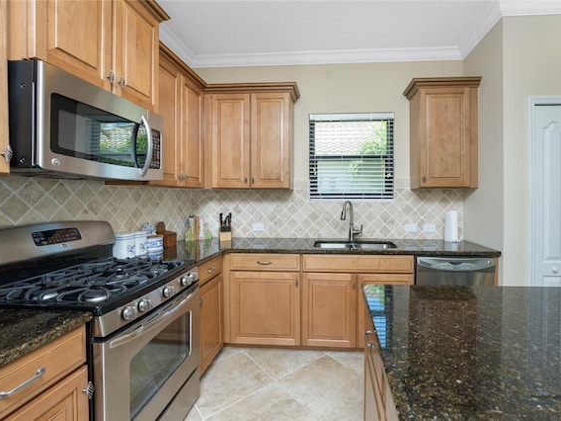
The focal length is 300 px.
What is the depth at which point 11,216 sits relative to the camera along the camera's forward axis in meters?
1.52

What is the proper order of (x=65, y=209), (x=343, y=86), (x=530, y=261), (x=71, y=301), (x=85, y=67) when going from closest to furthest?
(x=71, y=301) → (x=85, y=67) → (x=65, y=209) → (x=530, y=261) → (x=343, y=86)

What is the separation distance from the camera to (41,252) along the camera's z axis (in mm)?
1552

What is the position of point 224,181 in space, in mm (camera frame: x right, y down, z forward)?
(-531, -280, 2921)

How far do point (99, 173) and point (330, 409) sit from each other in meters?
1.93

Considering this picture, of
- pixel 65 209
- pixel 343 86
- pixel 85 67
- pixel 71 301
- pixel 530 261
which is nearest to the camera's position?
pixel 71 301

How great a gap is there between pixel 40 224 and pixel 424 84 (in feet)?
9.84

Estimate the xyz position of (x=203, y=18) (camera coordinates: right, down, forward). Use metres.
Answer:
(-0.64, -1.61, 2.56)

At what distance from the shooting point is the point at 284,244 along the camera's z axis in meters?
2.79

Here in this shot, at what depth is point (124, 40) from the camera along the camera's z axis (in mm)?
1685

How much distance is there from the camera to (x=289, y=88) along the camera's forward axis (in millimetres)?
2827

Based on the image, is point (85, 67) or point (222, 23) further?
point (222, 23)

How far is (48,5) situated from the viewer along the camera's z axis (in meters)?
1.24

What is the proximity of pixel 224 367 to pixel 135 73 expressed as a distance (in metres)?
2.18

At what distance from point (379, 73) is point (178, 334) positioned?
2968mm

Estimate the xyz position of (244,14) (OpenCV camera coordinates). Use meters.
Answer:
(-0.29, -1.61, 2.48)

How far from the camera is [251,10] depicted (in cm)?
242

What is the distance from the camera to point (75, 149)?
1.34 m

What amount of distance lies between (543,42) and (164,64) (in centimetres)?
286

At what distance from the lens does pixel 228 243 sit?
2.84 m

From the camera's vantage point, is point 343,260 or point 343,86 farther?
point 343,86

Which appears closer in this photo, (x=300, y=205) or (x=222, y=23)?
(x=222, y=23)

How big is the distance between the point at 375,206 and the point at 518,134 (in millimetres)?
1307
